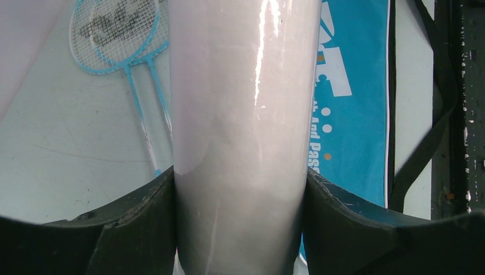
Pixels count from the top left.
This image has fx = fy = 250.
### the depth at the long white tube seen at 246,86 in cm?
Around 8.7 centimeters

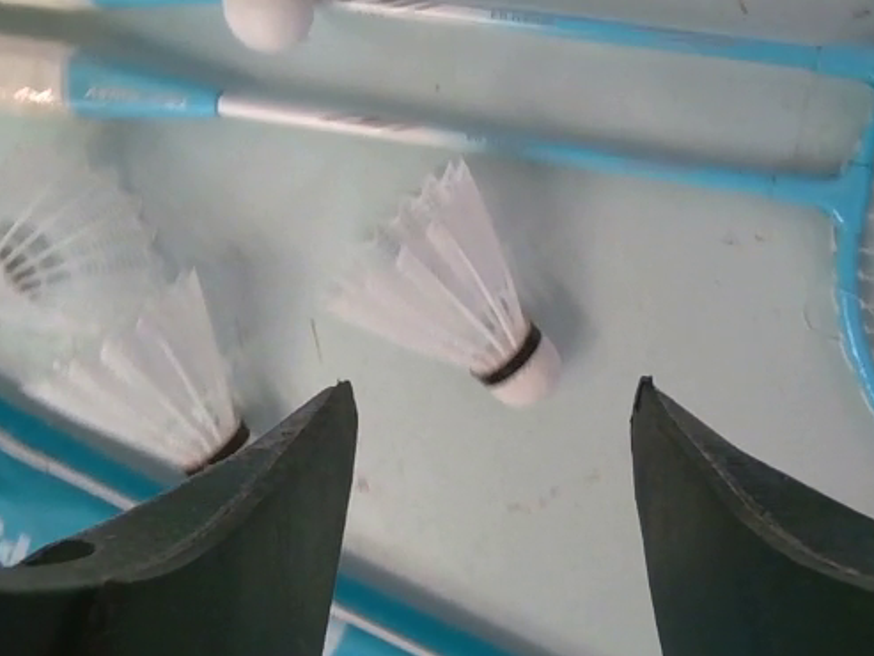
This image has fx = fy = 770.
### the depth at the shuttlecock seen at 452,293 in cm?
Around 22.6 centimeters

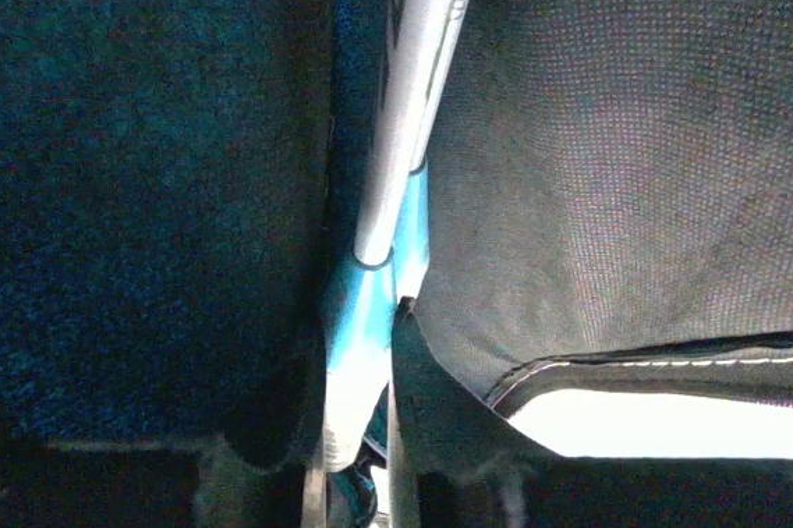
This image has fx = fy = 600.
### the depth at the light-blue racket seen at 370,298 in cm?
Around 12.0 centimeters

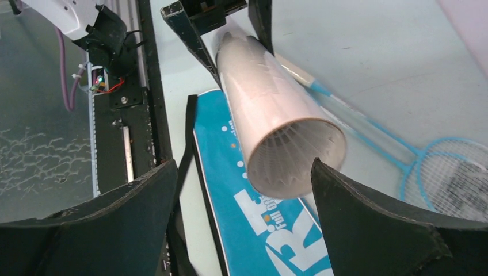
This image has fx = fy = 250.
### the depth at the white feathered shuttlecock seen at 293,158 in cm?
Around 18.3 centimeters

